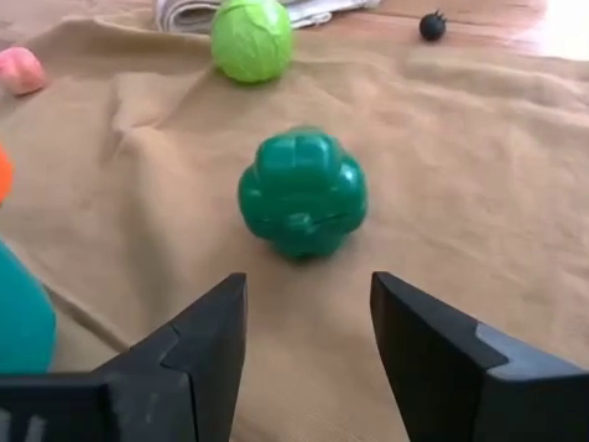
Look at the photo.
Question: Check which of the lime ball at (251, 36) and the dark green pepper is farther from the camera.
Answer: Looks like the lime ball.

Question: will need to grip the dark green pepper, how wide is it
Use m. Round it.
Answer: Probably around 0.04 m.

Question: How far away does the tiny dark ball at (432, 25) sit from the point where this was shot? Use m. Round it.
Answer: Looks like 0.24 m.

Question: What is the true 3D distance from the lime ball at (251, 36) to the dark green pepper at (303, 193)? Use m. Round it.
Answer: ~0.13 m

